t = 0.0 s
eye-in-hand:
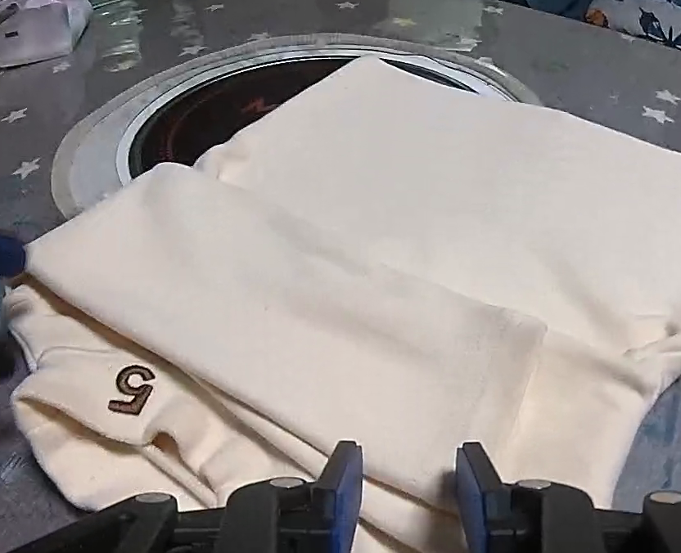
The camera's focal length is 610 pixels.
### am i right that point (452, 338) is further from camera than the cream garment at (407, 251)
No

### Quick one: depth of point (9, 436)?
20.5 cm, roughly.

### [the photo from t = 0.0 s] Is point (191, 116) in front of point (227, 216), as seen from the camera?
No

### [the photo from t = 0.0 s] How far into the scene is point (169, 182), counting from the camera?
It's 27.9 cm away.

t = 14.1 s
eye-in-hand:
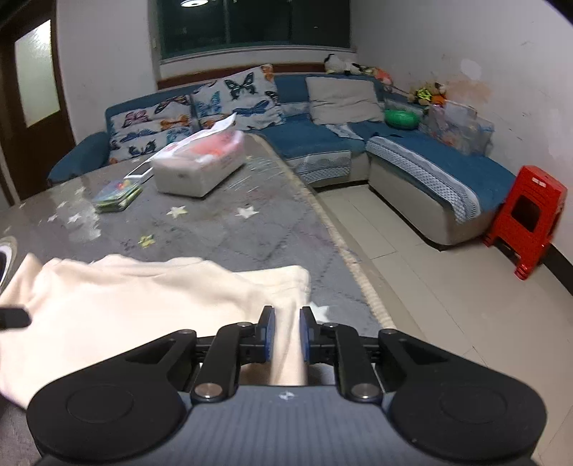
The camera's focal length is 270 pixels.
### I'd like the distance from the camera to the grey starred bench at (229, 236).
Approximately 26.2 cm.

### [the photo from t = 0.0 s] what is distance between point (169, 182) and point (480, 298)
I'd say 15.3 cm.

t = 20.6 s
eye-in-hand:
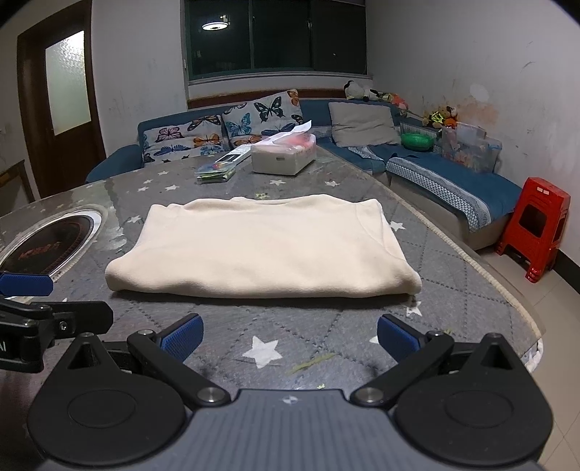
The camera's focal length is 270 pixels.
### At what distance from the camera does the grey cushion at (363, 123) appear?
204.5 cm from the camera.

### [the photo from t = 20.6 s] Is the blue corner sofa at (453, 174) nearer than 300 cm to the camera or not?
Yes

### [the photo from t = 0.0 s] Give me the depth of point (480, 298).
Its depth is about 24.1 cm.

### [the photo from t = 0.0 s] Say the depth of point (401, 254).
It's 26.7 cm away.

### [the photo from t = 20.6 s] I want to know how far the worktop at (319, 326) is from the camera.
The camera is 19.2 cm from the worktop at (319, 326).

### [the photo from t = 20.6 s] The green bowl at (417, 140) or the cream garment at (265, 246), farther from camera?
Looks like the green bowl.

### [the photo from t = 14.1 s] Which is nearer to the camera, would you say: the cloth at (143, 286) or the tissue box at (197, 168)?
The cloth, by the look of it.

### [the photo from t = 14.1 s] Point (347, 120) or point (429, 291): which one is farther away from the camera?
Point (347, 120), by depth.

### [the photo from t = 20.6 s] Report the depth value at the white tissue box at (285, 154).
Maybe 44.1 cm.

